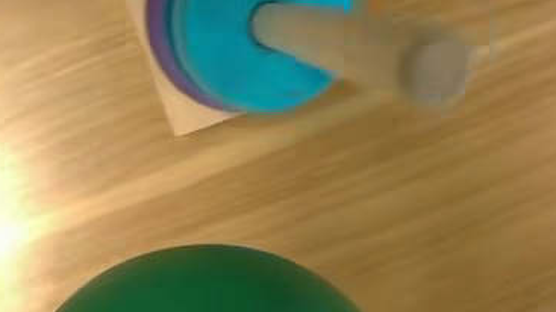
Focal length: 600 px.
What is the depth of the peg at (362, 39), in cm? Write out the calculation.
Real size: about 1.5 cm
Edge pixels: (350, 82), (371, 12)
Size in pixels = sqrt((371 - 350)^2 + (82 - 12)^2) = 73 px
Distance from the camera = focal length * real size / size in pixels = 600 * 1.5 / 73 = 12.3 cm
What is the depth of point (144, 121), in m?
0.283
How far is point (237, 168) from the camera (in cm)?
29.9
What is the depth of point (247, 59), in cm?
21.0
